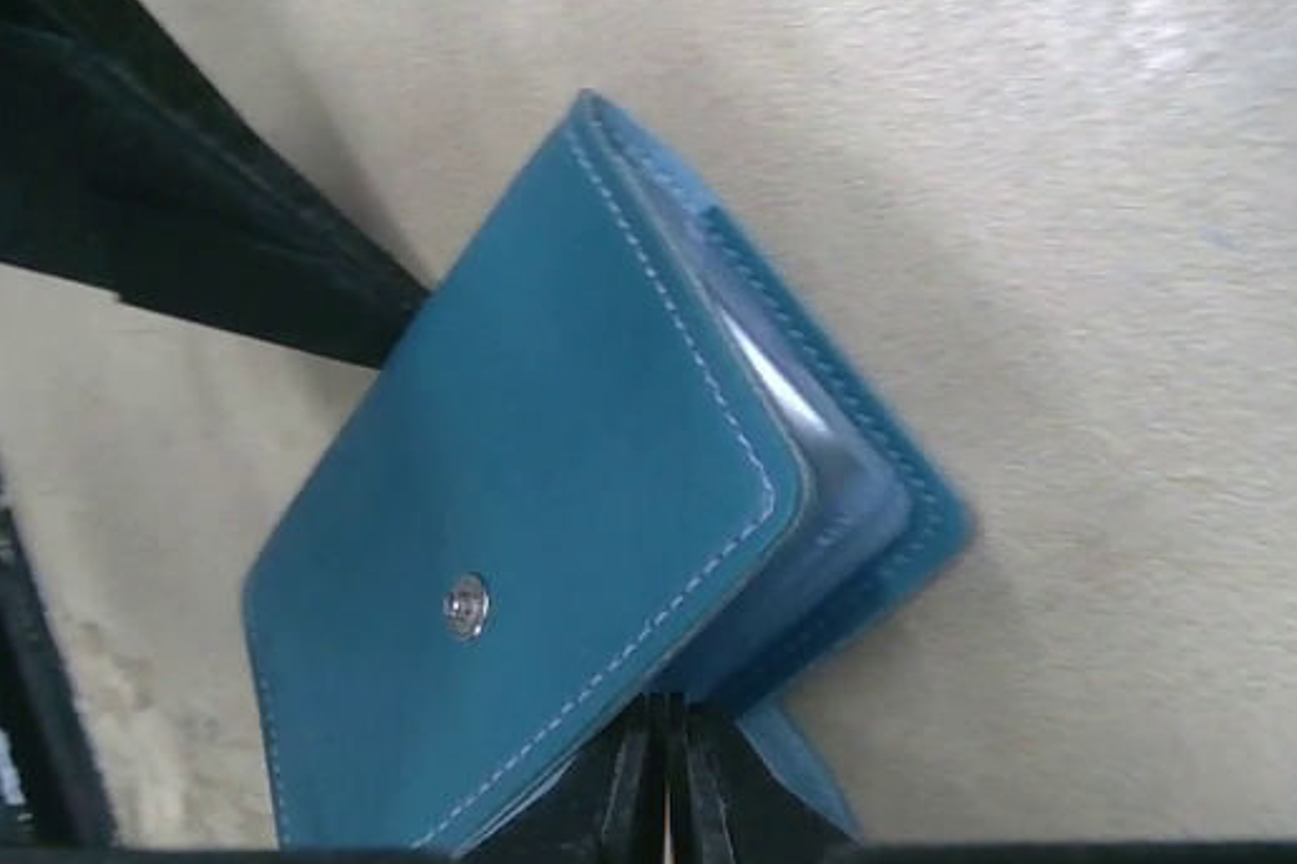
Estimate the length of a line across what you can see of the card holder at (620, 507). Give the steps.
Real span ≈ 8.3 cm
Edge pixels: (360, 407), (807, 746)
Span in the image = √((807 - 360)² + (746 - 407)²) = 561 px
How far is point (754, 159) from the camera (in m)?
0.152
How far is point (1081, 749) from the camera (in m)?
0.138
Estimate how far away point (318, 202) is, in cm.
16.0
